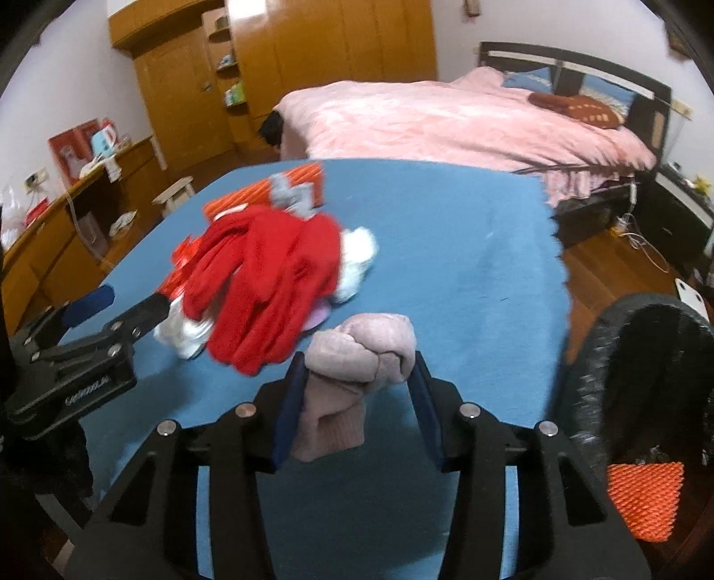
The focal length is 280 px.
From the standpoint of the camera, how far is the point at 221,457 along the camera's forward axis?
0.177ft

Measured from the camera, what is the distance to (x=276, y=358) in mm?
170

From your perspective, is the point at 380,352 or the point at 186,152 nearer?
the point at 380,352

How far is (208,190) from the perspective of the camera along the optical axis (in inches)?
17.60

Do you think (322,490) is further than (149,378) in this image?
No

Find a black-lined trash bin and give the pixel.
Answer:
[647,388]

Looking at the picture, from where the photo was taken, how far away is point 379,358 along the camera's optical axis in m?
0.100

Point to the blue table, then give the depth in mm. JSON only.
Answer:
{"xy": [469, 250], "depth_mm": 230}

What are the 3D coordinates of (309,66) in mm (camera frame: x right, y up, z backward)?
(-509, 2377, -2114)

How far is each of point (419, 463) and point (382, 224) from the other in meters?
0.221

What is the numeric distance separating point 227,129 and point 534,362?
145.52 inches

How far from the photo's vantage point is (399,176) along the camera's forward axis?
0.356 meters

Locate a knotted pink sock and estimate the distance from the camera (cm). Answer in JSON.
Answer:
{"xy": [357, 357], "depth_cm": 10.1}

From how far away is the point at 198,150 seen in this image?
270.1cm

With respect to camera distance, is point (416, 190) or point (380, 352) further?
point (416, 190)

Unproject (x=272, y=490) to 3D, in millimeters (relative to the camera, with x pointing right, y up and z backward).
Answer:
(-47, -108, -116)

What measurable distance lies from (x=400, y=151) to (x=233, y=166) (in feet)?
8.022

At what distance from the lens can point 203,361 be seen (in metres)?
0.182

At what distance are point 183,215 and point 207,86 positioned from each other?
331.1 cm

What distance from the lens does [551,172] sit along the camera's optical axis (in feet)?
2.078
